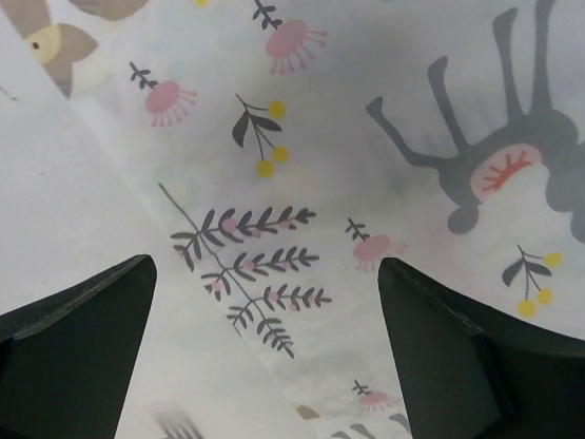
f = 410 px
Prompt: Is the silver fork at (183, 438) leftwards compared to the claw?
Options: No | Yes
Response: Yes

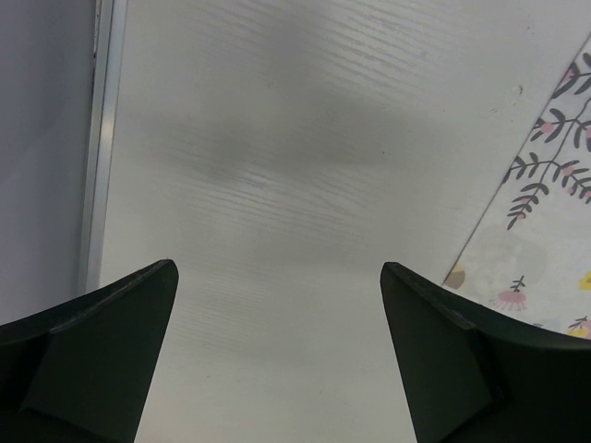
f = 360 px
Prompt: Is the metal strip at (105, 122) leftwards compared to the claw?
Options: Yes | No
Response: Yes

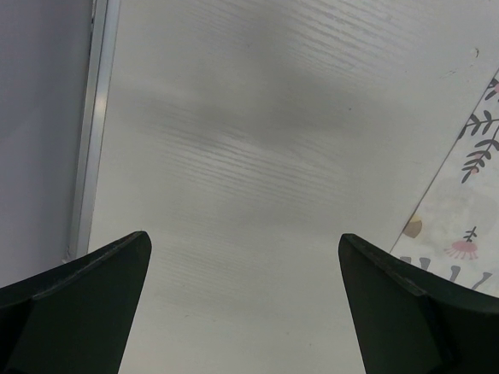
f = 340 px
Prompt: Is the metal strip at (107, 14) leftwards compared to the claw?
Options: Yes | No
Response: Yes

